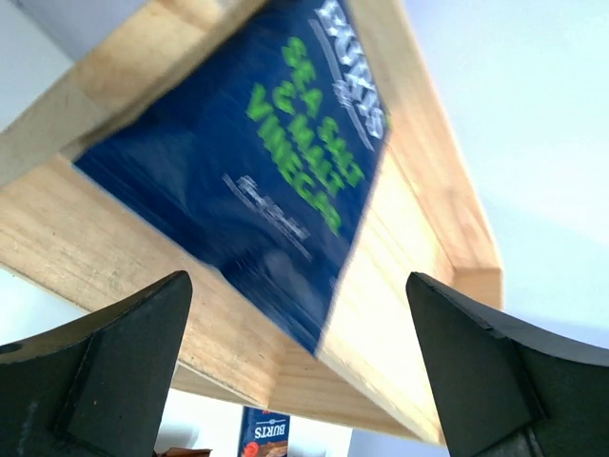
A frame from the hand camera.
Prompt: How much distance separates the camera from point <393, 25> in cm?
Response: 24.0

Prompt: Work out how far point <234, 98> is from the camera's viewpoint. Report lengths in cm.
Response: 13.7

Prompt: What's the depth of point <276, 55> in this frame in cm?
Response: 15.0

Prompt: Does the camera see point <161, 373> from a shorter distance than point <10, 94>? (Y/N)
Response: Y

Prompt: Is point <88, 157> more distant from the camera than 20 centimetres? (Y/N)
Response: N

